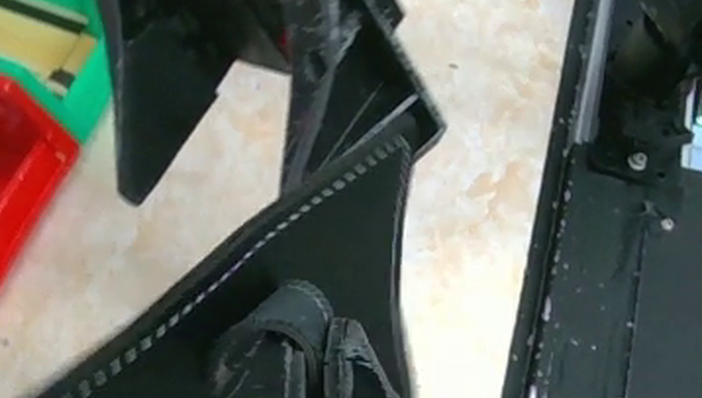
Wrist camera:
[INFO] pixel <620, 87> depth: 673 mm
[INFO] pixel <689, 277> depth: 610 mm
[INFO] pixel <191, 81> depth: 361 mm
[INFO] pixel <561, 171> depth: 644 mm
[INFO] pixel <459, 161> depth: 631 mm
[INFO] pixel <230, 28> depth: 345 mm
